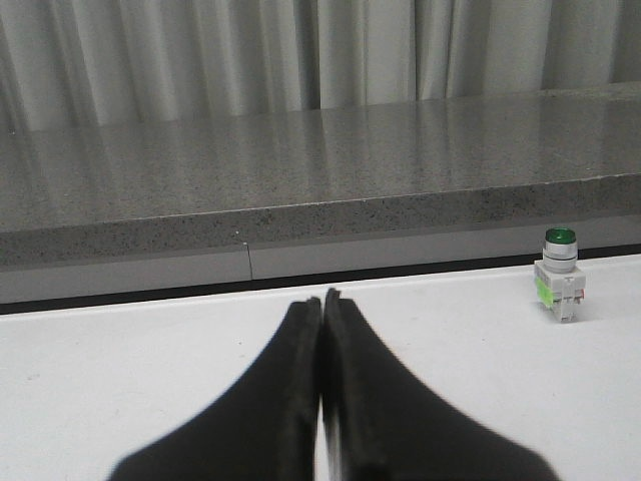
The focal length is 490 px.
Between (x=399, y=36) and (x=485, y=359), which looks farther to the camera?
(x=399, y=36)

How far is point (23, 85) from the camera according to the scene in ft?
3.309

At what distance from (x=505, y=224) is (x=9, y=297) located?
0.535 meters

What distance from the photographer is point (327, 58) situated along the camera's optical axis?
1.047 meters

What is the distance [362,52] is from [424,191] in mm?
632

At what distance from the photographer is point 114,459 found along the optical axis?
340mm

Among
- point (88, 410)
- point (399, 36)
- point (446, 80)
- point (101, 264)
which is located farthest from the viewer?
point (446, 80)

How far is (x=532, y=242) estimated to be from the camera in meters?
0.544

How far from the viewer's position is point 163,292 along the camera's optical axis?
549mm

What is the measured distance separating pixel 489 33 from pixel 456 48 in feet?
0.288

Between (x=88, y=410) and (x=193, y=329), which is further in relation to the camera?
(x=193, y=329)

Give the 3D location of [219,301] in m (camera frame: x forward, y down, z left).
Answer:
(0.529, 0.089, 0.109)

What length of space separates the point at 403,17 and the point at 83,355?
88.2cm

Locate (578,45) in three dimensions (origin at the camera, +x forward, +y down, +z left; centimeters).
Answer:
(115.2, -40.1, -59.8)

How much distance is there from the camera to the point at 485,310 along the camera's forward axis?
0.473 m

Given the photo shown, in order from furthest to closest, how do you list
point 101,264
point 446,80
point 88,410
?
point 446,80 → point 101,264 → point 88,410

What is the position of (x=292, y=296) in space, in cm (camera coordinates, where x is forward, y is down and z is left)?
(52.6, 8.3, 3.0)

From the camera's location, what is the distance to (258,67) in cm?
106.4

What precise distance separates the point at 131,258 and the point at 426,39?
2.683ft

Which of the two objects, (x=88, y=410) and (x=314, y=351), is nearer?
(x=314, y=351)

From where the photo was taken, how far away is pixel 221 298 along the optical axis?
20.98 inches

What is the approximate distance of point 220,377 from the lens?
1.354ft

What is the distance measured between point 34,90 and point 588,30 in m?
1.222
